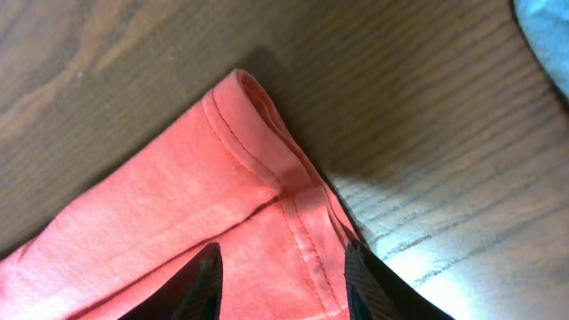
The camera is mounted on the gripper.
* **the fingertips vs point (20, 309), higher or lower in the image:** higher
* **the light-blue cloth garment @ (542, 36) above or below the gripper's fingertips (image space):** above
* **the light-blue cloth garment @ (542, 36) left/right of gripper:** right
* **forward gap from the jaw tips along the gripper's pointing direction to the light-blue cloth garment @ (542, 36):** 3.1 centimeters
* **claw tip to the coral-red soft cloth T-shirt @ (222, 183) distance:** 5.0 centimeters
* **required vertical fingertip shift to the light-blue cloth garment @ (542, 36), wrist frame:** 6.8 centimeters up
